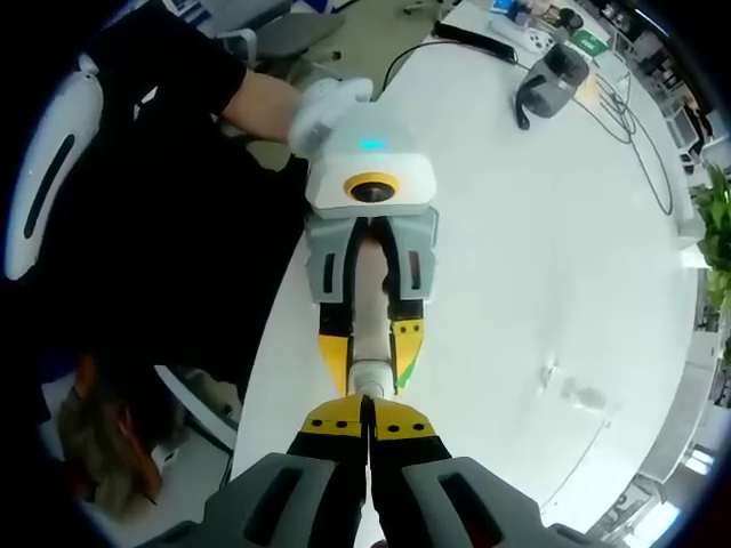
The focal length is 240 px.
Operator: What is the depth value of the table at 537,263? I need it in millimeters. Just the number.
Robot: 242
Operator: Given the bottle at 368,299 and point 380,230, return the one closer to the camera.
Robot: point 380,230
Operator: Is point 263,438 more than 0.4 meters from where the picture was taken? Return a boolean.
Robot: False
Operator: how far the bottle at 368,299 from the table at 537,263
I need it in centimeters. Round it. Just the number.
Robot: 20
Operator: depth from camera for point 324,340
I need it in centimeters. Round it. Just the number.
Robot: 16
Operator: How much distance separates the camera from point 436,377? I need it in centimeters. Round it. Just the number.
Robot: 24
